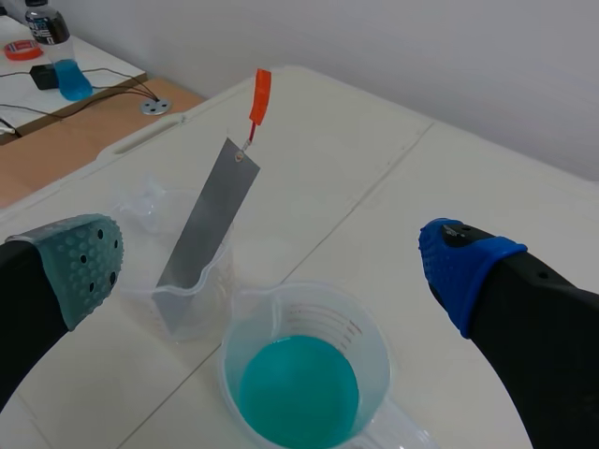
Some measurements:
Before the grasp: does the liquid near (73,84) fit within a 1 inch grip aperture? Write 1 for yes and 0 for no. 0
